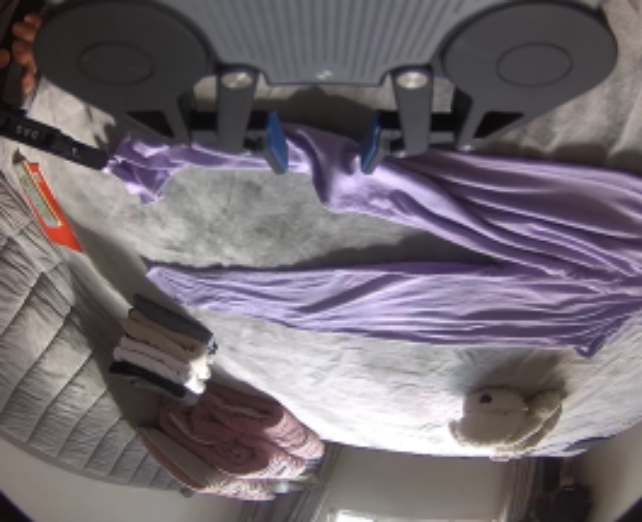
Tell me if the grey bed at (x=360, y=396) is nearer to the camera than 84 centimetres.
Yes
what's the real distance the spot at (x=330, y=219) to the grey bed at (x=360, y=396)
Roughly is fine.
50 centimetres
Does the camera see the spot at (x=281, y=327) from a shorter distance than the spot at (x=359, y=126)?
No
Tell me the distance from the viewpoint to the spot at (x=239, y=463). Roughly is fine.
77 centimetres
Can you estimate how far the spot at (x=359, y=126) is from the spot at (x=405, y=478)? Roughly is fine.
257 centimetres
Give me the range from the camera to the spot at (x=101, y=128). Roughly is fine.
24 centimetres
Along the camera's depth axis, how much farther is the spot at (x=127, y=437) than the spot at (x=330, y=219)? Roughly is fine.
54 centimetres
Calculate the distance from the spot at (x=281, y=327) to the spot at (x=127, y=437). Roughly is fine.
103 centimetres
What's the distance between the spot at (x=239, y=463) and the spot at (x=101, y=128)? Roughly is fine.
102 centimetres
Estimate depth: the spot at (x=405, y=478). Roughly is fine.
174 centimetres
